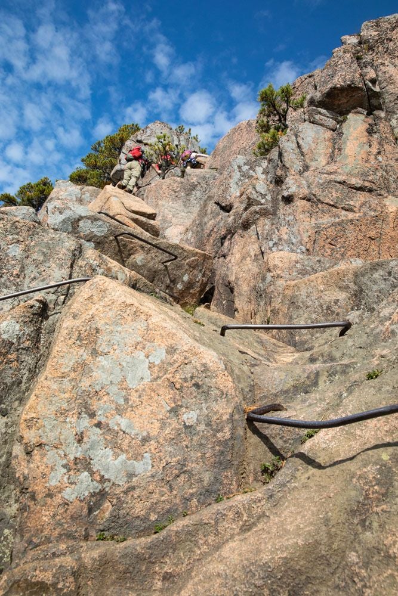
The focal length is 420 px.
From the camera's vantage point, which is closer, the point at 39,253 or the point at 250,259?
the point at 39,253

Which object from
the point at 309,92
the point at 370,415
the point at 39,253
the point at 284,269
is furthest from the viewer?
the point at 309,92

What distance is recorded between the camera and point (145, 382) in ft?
15.1

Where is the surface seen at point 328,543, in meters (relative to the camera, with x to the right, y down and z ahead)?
(0.96, 1.82, 3.09)

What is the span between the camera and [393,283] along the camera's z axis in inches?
272

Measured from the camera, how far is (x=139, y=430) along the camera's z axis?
432 cm

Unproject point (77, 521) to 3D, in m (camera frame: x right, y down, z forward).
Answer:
(-1.14, 2.09, 3.90)

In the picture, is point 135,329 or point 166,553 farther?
point 135,329

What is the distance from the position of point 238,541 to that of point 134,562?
92 centimetres

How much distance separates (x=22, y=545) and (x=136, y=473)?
1165mm

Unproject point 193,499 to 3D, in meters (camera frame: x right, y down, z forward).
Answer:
(-0.05, 1.95, 4.04)

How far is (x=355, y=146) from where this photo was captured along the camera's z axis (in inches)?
452

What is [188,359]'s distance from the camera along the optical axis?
4766mm

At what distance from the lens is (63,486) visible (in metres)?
4.04

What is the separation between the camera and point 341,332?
20.3ft

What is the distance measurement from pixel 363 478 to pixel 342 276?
16.4 ft

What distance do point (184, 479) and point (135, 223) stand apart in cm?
865

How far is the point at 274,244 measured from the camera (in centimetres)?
1016

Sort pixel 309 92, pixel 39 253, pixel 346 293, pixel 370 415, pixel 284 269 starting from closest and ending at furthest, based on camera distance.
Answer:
pixel 370 415 → pixel 39 253 → pixel 346 293 → pixel 284 269 → pixel 309 92

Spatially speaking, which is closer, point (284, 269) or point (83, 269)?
point (83, 269)

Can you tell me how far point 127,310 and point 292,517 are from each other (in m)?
2.82

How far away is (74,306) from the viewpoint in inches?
203

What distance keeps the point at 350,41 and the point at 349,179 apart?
7.18m
